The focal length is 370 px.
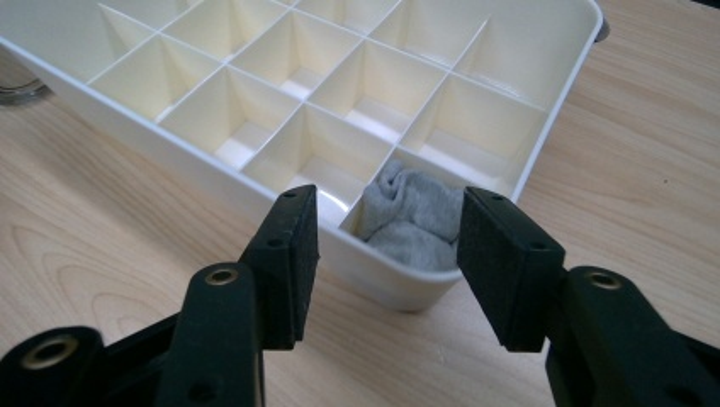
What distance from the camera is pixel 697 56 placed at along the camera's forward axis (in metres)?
0.292

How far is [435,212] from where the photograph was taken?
177 mm

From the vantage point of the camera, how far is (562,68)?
224 mm

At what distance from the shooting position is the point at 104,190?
232 millimetres

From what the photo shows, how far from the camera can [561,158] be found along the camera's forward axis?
9.60 inches

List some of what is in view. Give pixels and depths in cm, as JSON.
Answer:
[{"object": "crumpled grey cloth", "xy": [413, 217], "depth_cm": 17.9}]

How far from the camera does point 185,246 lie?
0.213m

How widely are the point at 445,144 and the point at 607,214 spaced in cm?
10.7

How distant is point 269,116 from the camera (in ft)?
0.771

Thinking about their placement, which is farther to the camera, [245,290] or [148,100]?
[148,100]

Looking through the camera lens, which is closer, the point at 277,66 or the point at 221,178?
the point at 221,178

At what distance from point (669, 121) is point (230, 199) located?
301mm

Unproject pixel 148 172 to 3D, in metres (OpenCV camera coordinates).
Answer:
(-0.137, -0.020, 0.238)

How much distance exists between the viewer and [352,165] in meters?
0.226

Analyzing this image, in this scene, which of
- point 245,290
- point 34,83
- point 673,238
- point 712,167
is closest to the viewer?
point 245,290

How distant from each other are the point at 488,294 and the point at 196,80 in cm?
24.1

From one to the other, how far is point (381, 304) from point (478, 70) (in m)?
0.185

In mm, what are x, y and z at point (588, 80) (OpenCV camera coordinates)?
(174, -94, 279)
